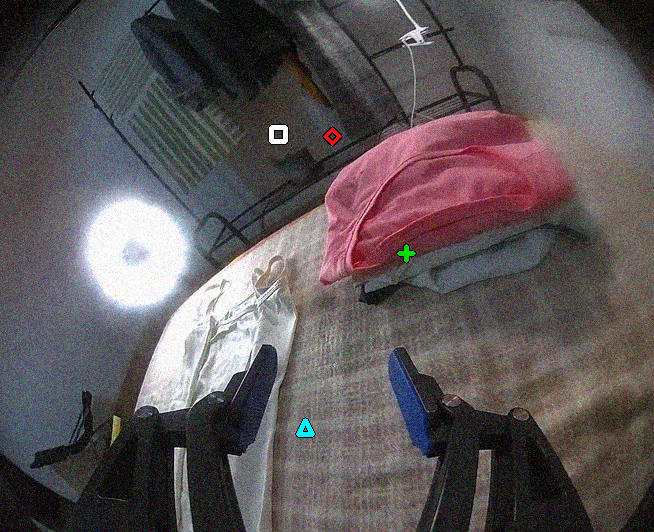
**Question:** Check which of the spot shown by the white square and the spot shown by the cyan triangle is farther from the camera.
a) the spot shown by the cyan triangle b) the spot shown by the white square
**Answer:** b

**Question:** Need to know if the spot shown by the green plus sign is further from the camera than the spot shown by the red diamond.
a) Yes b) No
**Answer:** b

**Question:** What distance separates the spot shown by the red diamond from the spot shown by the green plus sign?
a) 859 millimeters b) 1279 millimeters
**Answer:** b

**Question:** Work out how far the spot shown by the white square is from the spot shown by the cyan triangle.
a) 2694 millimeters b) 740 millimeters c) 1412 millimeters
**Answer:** c

